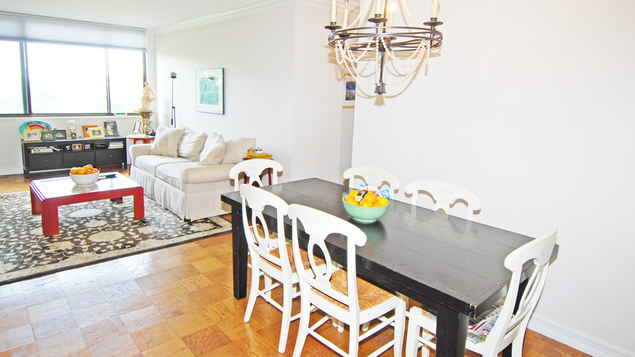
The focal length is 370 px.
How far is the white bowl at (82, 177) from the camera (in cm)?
426.4
